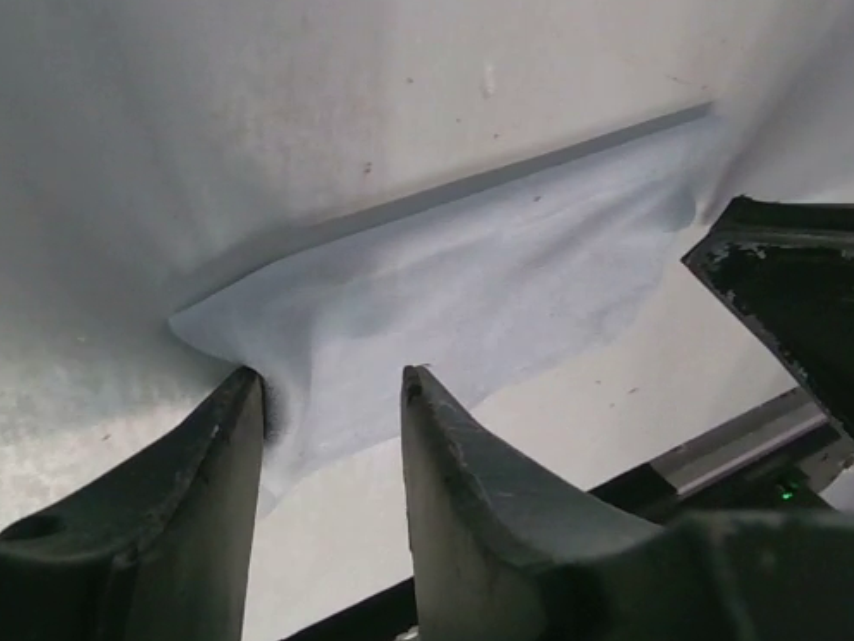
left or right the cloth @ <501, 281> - Right.
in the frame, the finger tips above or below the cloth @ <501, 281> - Below.
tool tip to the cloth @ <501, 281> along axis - 3 centimeters.
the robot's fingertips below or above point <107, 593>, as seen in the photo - Above.
